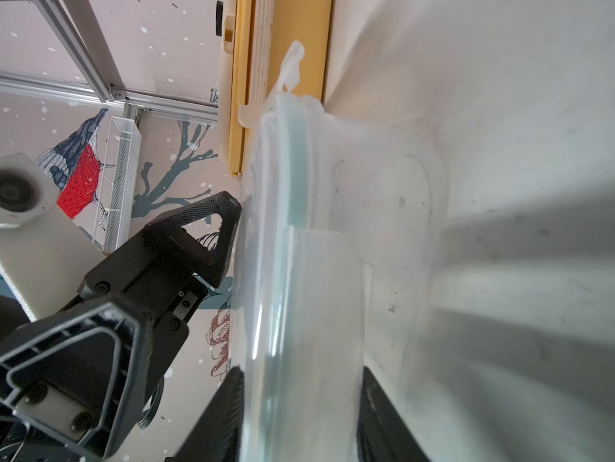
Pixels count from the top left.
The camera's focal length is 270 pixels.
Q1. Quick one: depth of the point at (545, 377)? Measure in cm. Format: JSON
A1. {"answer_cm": 6.9}

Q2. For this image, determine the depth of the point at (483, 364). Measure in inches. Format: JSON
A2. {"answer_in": 3.3}

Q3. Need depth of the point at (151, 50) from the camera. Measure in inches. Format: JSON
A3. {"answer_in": 24.6}

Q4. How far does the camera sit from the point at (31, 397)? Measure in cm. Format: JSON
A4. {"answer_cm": 10.0}

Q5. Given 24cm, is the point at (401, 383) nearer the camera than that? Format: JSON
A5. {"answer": true}

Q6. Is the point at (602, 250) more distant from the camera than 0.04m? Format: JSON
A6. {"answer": true}

